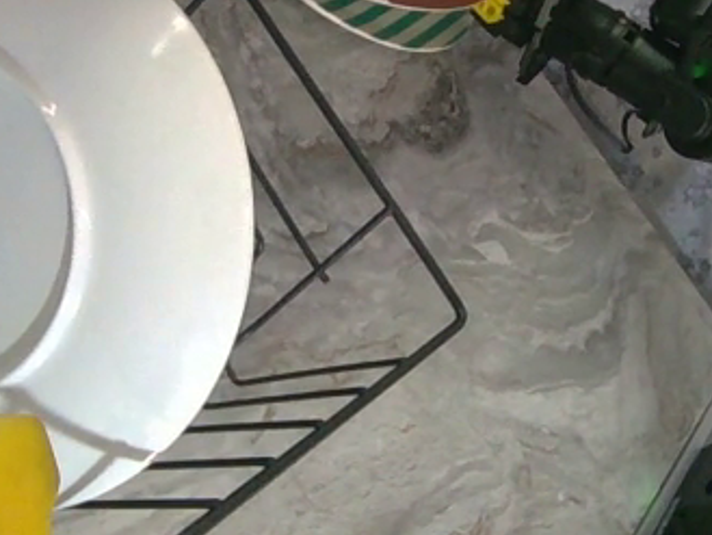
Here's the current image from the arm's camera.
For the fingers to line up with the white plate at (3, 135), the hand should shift 14.2 centimeters to the left.
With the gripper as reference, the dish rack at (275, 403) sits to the left.
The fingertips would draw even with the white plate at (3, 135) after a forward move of 16.1 centimeters.
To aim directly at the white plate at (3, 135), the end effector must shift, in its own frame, down.
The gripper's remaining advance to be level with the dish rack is 26.0 centimeters.
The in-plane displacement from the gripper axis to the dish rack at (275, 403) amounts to 9.9 centimeters to the left and 23.0 centimeters down.
